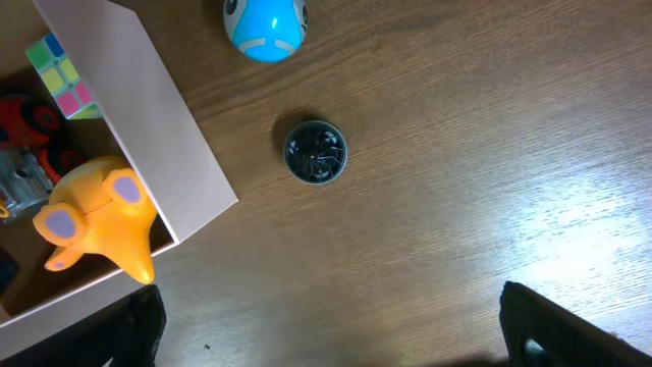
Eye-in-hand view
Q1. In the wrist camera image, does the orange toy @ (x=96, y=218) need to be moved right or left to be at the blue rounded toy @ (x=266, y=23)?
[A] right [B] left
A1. A

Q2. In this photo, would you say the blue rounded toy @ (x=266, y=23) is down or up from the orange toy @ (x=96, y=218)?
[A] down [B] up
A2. B

